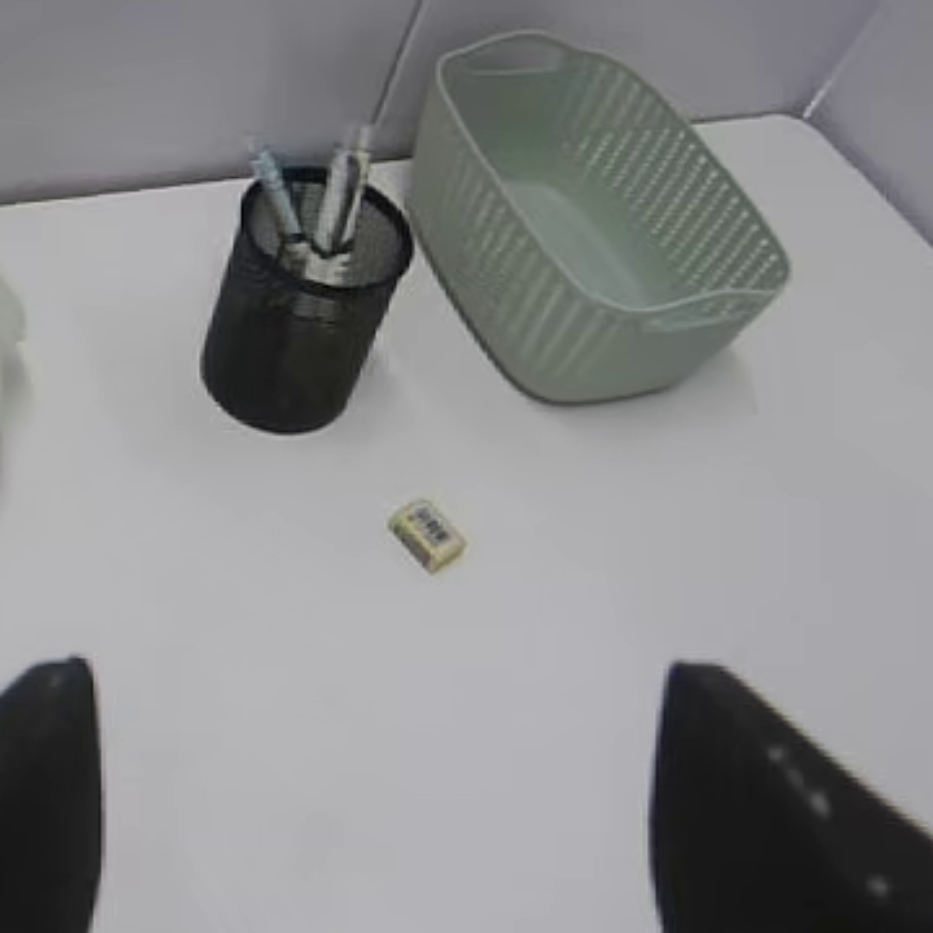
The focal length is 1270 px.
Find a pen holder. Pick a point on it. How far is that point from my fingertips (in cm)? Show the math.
Where the fingertips would meet: at (376, 787), depth ≈ 12.0 cm
Pen holder: at (286, 343), depth ≈ 57.3 cm
Forward = object depth - fingertip depth = 57.3 - 12.0 = 45.3 cm
Right of the fingertips ≈ -3.0 cm
Down from the fingertips ≈ -6.6 cm
Total distance = √(forward² + right² + down²) = √(45.3² + (-3.0)² + (-6.6)²) = 45.9 cm
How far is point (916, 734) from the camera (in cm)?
60.2
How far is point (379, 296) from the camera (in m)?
0.566
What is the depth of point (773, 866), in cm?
9.0
